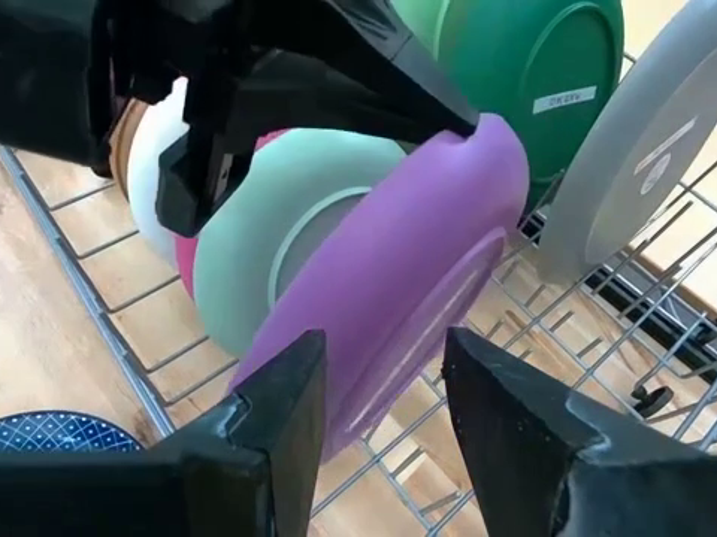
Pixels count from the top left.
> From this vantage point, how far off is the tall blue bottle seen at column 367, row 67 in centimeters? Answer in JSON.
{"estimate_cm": null}
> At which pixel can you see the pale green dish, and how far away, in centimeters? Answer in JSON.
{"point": [274, 224], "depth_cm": 29.1}
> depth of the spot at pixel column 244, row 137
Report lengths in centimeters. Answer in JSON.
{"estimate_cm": 17.1}
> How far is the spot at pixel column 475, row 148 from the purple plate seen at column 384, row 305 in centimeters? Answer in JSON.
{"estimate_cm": 5.8}
